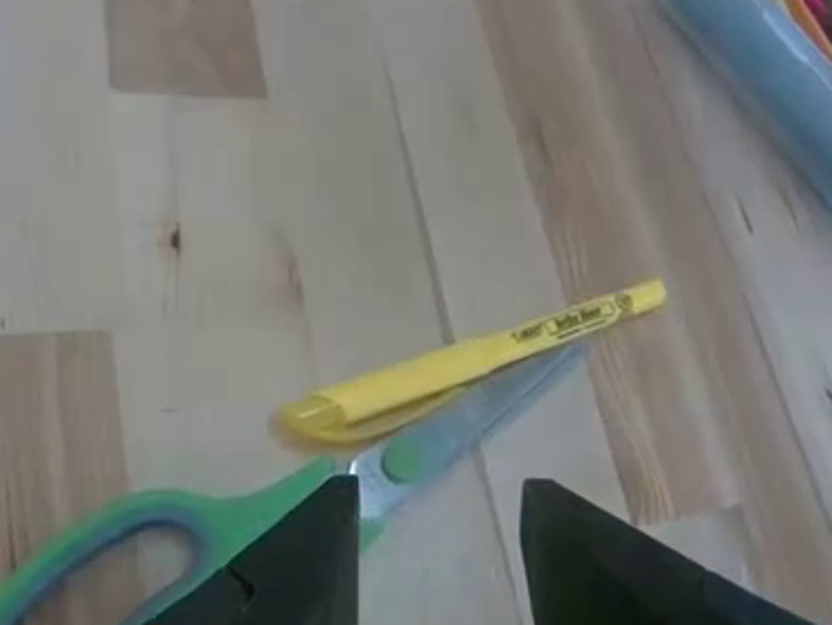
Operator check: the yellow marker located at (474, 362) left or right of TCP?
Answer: right
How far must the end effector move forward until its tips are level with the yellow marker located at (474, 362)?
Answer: 4.1 in
